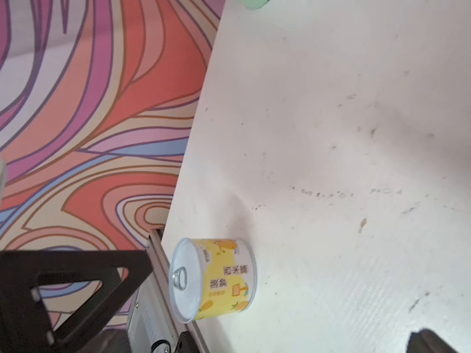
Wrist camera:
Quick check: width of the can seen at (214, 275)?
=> Approximately 9.4 cm
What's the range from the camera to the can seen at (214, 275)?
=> Approximately 27.0 cm
